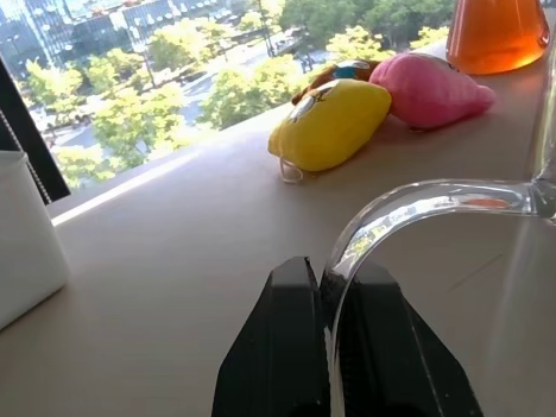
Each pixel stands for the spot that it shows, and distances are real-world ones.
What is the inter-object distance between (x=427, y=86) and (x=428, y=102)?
0.046 feet

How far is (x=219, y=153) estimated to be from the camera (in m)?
0.494

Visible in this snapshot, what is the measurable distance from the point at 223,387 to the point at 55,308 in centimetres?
28.5

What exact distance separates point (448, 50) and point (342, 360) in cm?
50.4

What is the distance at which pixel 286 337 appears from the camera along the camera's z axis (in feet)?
0.225

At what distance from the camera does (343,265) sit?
0.284 feet

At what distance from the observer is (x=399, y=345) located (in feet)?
0.219

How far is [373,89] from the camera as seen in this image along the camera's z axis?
381 millimetres

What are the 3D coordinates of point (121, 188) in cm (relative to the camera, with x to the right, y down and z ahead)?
(-16.1, -2.1, 48.8)

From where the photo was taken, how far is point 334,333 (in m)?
0.083

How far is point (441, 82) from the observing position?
401 millimetres

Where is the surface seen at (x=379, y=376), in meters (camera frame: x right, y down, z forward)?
(0.014, 0.023, 0.062)

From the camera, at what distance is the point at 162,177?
0.481m

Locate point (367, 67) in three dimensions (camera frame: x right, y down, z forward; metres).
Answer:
(0.078, -0.123, 0.417)

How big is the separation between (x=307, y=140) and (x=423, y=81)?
0.115 metres

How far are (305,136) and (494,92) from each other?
20.9 centimetres

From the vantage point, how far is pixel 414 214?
0.089 m
